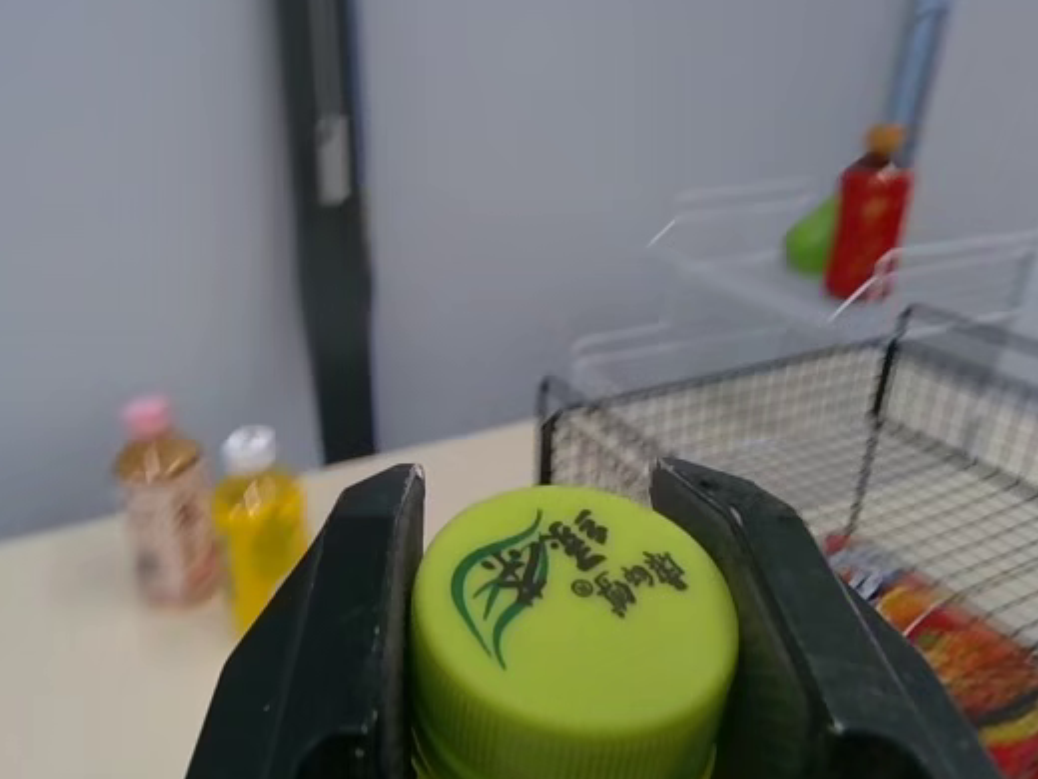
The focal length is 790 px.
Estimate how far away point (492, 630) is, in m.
0.07
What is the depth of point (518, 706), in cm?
6.5
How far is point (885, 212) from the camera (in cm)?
68.0
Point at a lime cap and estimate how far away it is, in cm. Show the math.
Pixel: (571, 618)
Endpoints: (414, 673), (731, 673)
Size in pixels = 731 − 414 = 317 px
True size ≈ 2.8 cm
Depth = focal length × true size / size in pixels = 790 × 2.8 / 317 = 7.0 cm
